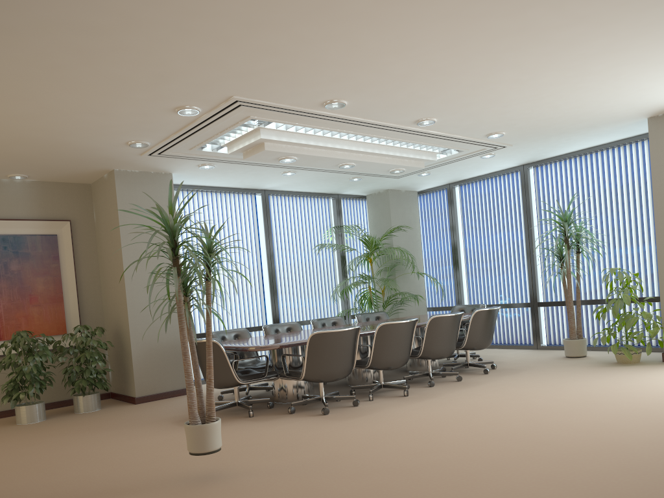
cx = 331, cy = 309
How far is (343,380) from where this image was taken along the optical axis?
787 centimetres

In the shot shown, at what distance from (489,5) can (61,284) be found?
633 cm

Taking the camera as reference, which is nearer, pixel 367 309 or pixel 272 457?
pixel 272 457

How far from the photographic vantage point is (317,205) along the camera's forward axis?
10.4m

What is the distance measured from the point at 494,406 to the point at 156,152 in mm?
4696

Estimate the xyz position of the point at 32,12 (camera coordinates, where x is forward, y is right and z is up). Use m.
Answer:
(3.43, -1.79, 1.78)

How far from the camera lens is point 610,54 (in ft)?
16.0

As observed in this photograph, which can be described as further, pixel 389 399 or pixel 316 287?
pixel 316 287

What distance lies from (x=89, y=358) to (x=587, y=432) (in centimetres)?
557

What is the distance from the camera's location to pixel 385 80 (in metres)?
5.03

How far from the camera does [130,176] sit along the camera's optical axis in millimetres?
7460

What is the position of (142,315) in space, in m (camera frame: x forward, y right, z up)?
(7.51, -2.48, -0.07)

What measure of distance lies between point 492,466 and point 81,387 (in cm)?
552

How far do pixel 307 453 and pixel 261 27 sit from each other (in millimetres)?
3076

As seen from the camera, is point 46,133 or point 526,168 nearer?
point 46,133

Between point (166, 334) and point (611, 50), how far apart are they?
5.97 m

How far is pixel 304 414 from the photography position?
5857mm

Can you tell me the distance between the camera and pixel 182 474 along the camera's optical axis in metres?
4.12

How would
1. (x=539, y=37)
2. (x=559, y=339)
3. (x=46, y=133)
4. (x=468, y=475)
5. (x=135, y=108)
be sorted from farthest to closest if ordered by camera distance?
(x=559, y=339) > (x=46, y=133) > (x=135, y=108) > (x=539, y=37) > (x=468, y=475)

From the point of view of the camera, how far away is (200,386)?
13.1 ft

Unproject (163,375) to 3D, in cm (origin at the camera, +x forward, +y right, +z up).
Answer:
(766, -225, -87)

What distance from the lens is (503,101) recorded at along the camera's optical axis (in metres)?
5.92

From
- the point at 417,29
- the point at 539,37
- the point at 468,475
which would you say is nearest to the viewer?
the point at 468,475
